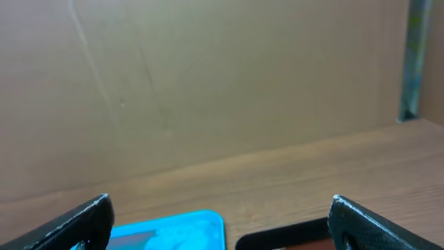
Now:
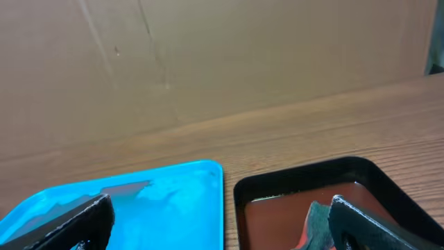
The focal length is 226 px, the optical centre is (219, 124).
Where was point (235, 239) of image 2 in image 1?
out of view
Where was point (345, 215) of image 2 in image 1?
on the gripper
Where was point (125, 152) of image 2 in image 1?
[128, 196]
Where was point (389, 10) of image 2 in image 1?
[364, 68]
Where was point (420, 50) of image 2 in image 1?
[392, 100]
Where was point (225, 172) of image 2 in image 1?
[225, 223]
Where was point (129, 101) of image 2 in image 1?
[131, 145]
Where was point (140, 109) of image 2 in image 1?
[142, 152]
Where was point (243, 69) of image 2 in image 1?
[238, 117]
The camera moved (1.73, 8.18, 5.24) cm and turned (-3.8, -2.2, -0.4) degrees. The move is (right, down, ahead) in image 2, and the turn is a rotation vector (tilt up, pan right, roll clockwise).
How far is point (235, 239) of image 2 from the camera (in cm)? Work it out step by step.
In image 1: out of view, so can't triangulate
Estimated depth ~ 28.7 cm
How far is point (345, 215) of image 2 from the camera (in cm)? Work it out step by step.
In image 1: it moves with the camera, so can't triangulate
Estimated depth ~ 8.3 cm
